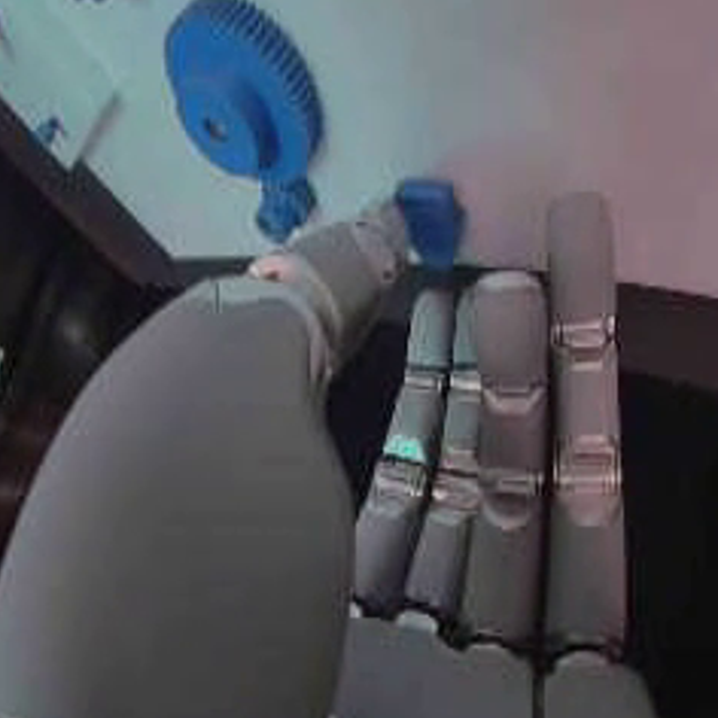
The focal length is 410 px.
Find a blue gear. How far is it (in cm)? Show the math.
Pixel: (247, 101)
Endpoints: (198, 2), (288, 182)
Span in the image = √((288 - 198)² + (182 - 2)²) = 201 px
Actual span ≈ 5.9 cm
Distance = focal length · actual span / span in the image = 410 · 5.9 / 201 = 12.0 cm
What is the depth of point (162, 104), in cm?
17.1
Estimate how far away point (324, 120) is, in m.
0.13
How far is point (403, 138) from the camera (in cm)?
12.0
